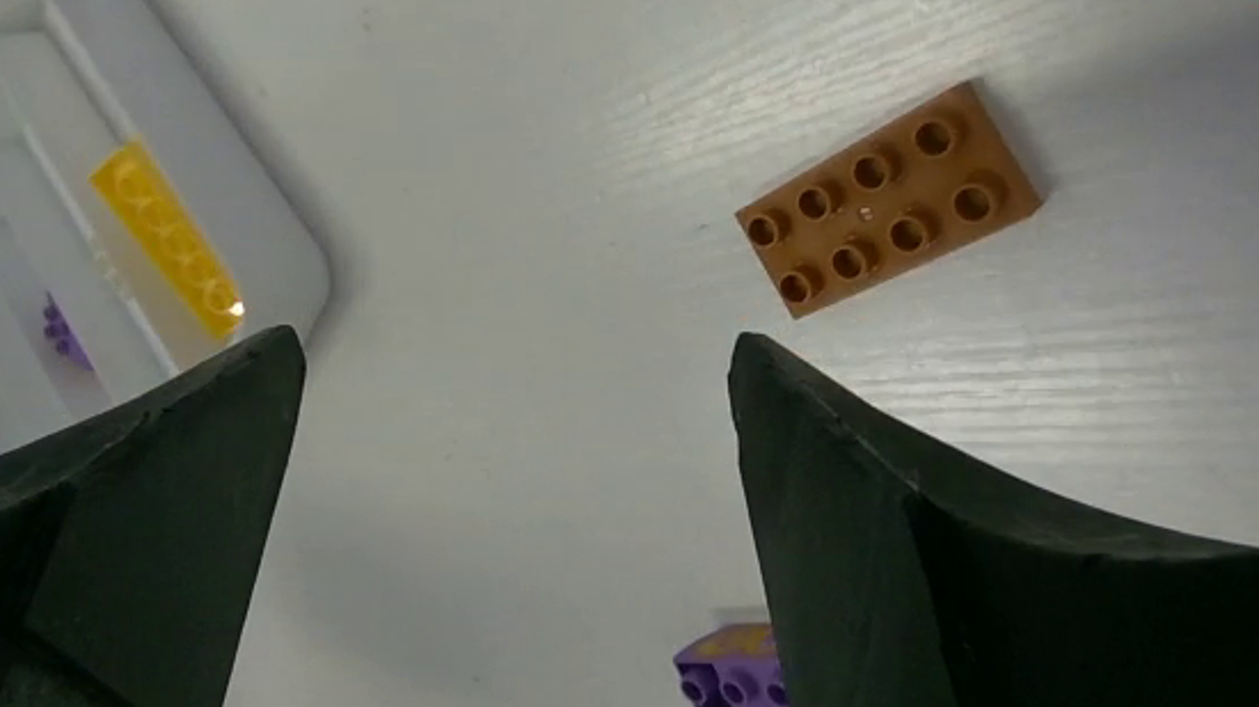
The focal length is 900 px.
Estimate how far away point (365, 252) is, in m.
0.35
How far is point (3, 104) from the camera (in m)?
0.53
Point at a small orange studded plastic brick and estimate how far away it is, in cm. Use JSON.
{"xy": [930, 184], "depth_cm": 19.4}
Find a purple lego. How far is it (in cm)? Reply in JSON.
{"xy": [733, 682], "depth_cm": 25.5}
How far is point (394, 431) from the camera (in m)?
0.37
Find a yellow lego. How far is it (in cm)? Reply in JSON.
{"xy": [131, 184], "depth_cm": 39.8}
